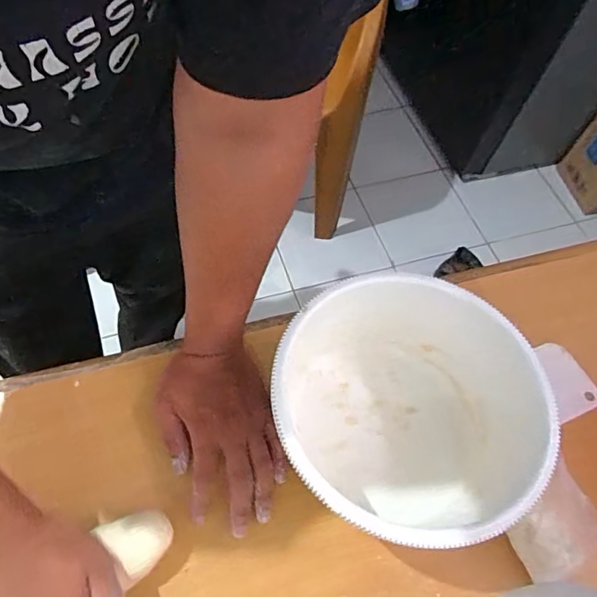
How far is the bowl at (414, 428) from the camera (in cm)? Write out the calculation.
Opposite edges: (271, 410), (557, 410)
Physical size ≈ 24.8 cm
Apparent size = 557 - 271 = 286 px
Focal length ≈ 510 px
Depth = focal length × physical size / apparent size = 510 × 24.8 / 286 = 44.2 cm
